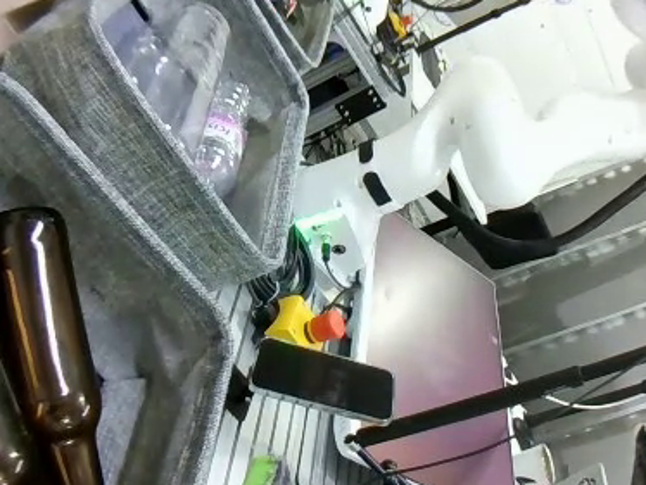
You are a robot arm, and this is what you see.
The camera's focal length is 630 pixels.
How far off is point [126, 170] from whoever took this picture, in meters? Approx. 0.364 meters
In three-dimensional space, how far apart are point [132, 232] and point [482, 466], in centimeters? Approx. 78.7 centimeters
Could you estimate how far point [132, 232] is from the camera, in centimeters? Approx. 34.5 centimeters
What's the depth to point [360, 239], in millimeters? Approx. 990 millimeters
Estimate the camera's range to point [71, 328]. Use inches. Approx. 12.0 inches
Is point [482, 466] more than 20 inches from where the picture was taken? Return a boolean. True
